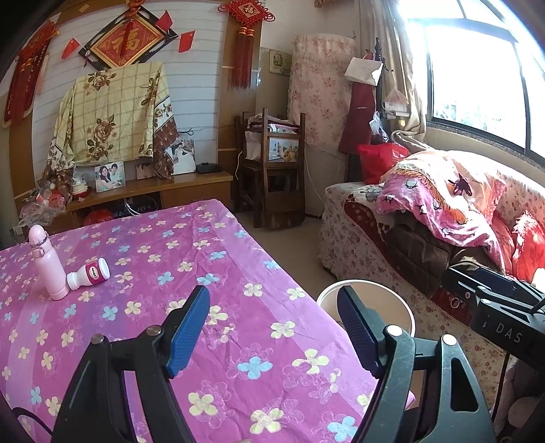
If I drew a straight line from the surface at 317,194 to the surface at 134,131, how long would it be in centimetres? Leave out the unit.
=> 156.1
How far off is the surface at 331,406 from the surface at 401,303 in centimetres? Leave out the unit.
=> 38.8
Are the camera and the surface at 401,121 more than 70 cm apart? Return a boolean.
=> True
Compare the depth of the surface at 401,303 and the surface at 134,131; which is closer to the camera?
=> surface at 401,303
